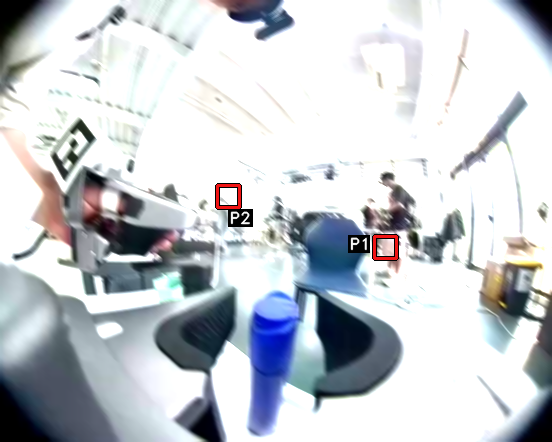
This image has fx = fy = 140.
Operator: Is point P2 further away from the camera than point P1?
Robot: Yes.
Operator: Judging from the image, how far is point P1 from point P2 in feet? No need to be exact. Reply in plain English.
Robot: approx 13 ft
